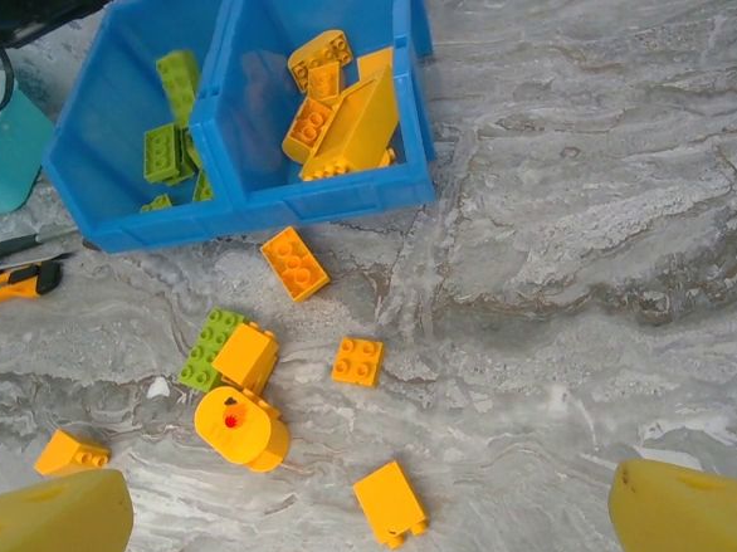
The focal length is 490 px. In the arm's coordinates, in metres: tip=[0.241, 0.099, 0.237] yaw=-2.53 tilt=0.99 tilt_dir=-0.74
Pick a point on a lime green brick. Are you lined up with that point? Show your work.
Lime green brick: at (200, 376)
Spot straight below the gripper: (494, 545)
Error right in the picture ≈ -0.196 m
Error up in the picture ≈ 0.119 m
Picture right, in the arm's axes = (cos(yaw), sin(yaw)) = (cos(-2.53), sin(-2.53)) = (-0.819, -0.574)
Picture up, in the arm's axes = (-sin(yaw), cos(yaw)) = (0.574, -0.819)
Move = error right × picture right + error up × picture up = -0.196 × (-0.819, -0.574) + 0.119 × (0.574, -0.819) = (0.229, 0.015) m
Goal = tip + move = (0.241, 0.099) + (0.229, 0.015) = (0.470, 0.114) m
Length of the move = √(0.229² + 0.015²) = 0.229 m
Lined up (within 0.02 m)? 0.229 ≥ 0.02, so no
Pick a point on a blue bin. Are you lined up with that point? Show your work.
Blue bin: at (250, 99)
Spot straight below the gripper: (494, 545)
Error right in the picture ≈ -0.142 m
Error up in the picture ≈ 0.333 m
Picture right, in the arm's axes = (cos(yaw), sin(yaw)) = (cos(-2.53), sin(-2.53)) = (-0.819, -0.574)
Picture up, in the arm's axes = (-sin(yaw), cos(yaw)) = (0.574, -0.819)
Move = error right × picture right + error up × picture up = -0.142 × (-0.819, -0.574) + 0.333 × (0.574, -0.819) = (0.307, -0.191) m
Goal = tip + move = (0.241, 0.099) + (0.307, -0.191) = (0.548, -0.092) m
Length of the move = √(0.307² + (-0.191)²) = 0.362 m
Lined up (within 0.02 m)? 0.362 ≥ 0.02, so no
